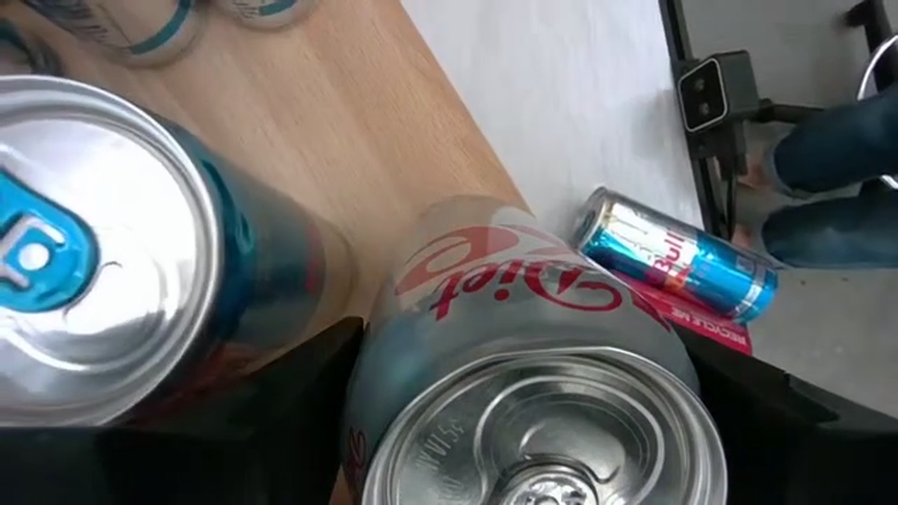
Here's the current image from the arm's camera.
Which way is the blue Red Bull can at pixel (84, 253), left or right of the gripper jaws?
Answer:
Left.
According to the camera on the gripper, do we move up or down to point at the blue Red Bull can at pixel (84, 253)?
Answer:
Up.
